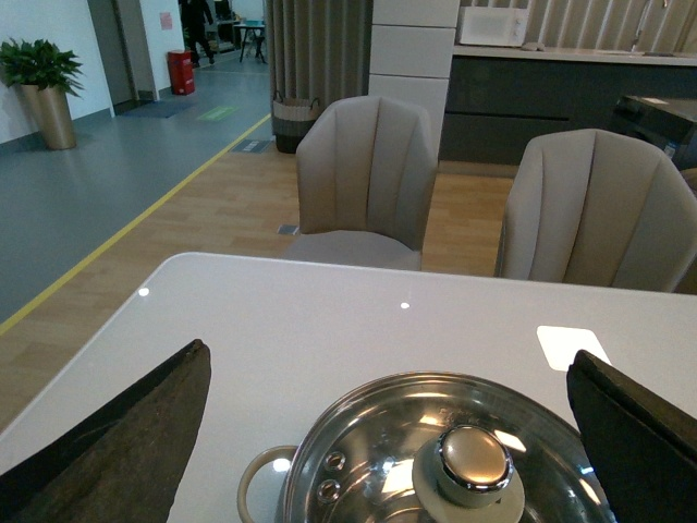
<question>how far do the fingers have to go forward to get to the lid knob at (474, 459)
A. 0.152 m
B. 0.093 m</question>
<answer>B</answer>
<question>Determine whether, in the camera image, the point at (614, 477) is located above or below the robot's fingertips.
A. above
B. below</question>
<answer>B</answer>
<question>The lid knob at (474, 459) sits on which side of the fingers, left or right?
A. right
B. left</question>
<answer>A</answer>
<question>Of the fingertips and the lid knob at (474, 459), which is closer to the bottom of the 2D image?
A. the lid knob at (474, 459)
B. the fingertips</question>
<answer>A</answer>
